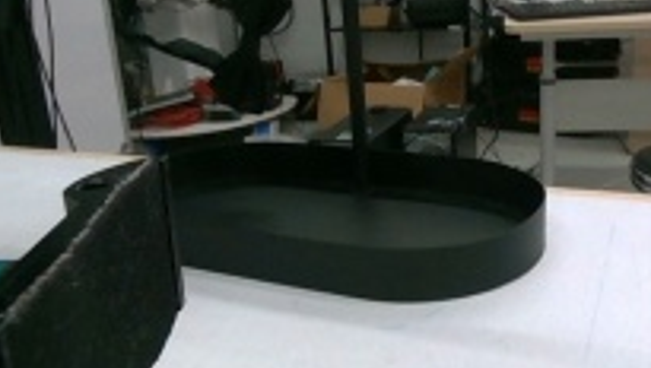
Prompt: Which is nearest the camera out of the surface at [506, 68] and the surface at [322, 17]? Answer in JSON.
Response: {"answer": "surface at [506, 68]"}

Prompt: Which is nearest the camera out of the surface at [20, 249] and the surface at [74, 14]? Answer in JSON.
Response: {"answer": "surface at [20, 249]"}

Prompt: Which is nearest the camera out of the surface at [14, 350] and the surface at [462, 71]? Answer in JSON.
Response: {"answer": "surface at [14, 350]"}

